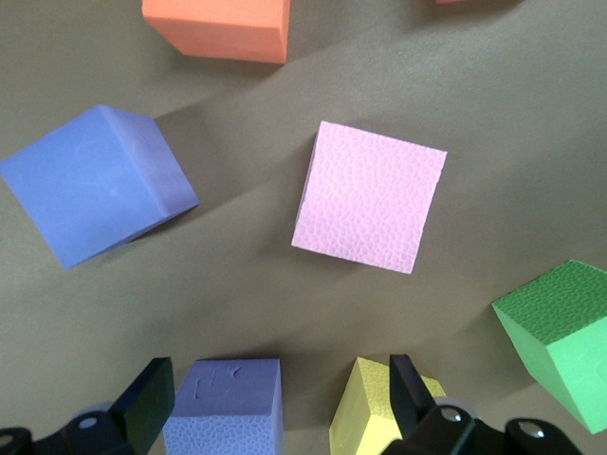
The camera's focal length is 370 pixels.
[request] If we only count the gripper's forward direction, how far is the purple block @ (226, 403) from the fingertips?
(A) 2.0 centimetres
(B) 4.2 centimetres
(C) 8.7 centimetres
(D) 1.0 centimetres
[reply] (B)
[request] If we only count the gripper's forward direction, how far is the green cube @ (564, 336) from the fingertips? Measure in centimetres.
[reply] 2.2 centimetres
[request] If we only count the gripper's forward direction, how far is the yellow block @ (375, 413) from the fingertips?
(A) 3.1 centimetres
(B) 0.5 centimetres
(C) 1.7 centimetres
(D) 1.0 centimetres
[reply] (A)
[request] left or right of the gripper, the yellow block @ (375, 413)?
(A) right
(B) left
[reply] (A)
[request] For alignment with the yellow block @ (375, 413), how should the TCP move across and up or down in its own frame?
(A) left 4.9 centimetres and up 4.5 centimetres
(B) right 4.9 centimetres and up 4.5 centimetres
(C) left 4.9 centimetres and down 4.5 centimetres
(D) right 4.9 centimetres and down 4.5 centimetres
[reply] (D)
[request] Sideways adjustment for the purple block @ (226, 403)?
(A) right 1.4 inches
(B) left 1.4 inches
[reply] (B)
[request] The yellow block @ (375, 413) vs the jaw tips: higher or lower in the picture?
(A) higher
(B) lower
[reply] (B)
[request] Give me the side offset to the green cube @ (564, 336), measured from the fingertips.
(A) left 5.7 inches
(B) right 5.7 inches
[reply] (B)
